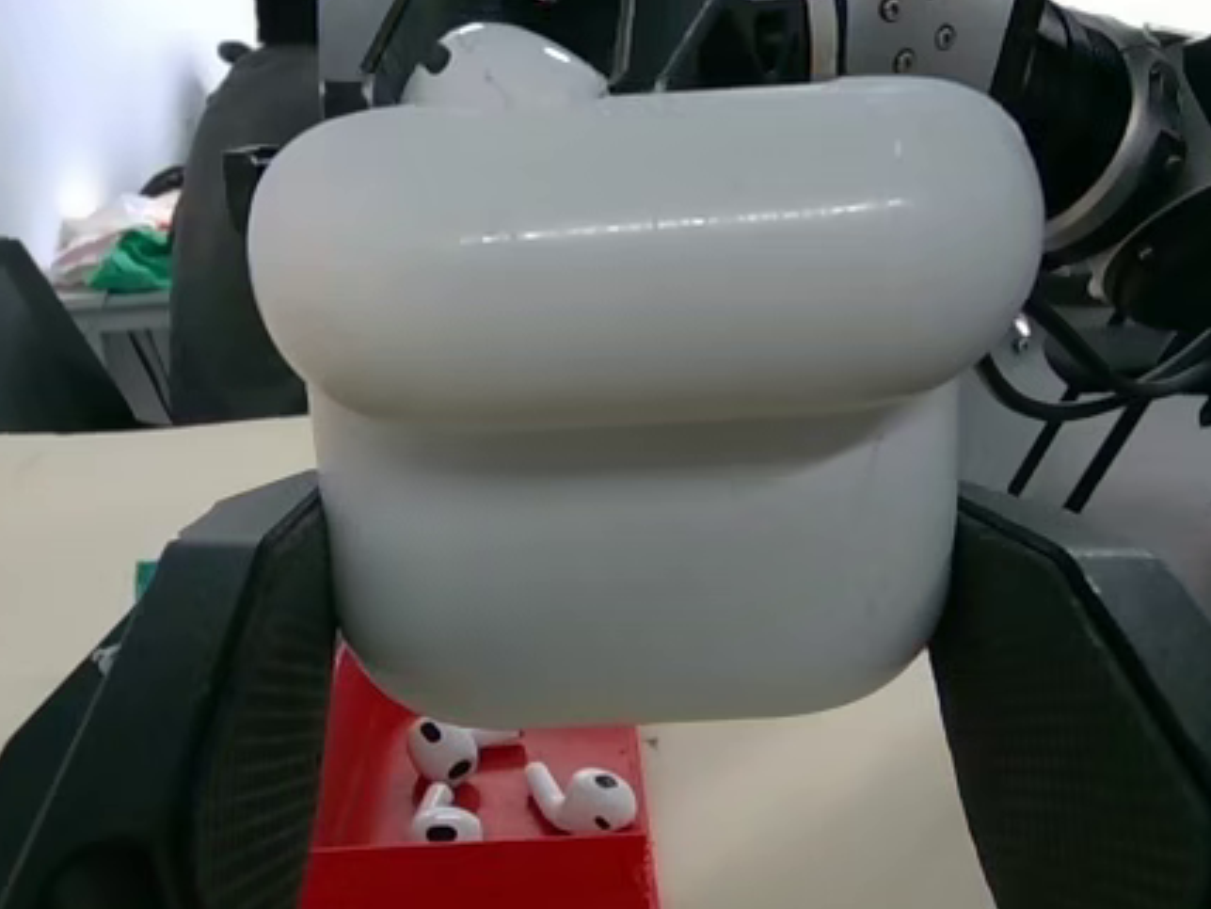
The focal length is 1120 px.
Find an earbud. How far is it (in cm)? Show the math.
Pixel: (597, 803)
Opposite edges: (532, 796), (636, 806)
Size in the image = √((636 − 532)² + (806 − 796)²) = 104 px
True size ≈ 2.6 cm
Distance from the camera = focal length × true size ÷ size in the image = 1120 × 2.6 ÷ 104 = 28.0 cm
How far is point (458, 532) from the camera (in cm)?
8.5
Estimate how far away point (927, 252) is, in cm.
7.4
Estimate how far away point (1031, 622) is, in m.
0.077
